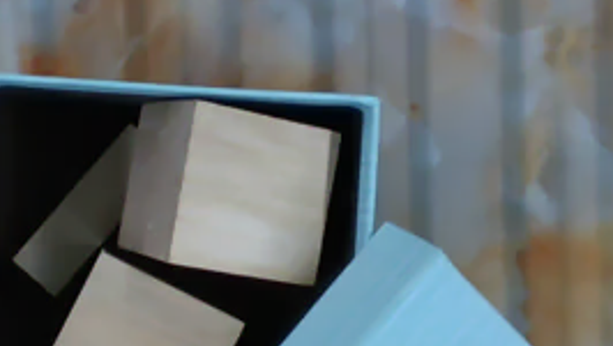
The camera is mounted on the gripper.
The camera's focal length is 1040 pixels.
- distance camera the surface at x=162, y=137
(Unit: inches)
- Close to 15.5 inches.
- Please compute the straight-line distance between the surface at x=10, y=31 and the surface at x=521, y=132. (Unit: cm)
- The distance is about 22.1 centimetres.
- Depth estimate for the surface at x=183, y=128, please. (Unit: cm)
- Depth: 37.4 centimetres.
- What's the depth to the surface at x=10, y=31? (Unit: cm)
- 43.1 centimetres, roughly.
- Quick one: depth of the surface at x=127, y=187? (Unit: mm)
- Estimated at 420 millimetres.
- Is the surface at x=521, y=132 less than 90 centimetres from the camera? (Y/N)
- Y.
